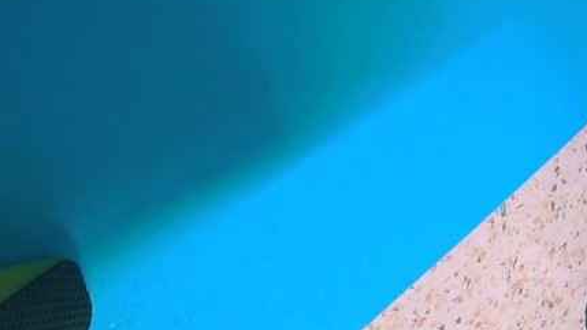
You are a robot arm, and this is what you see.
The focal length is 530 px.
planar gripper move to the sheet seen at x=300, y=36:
Left: 7 mm / up: 33 mm
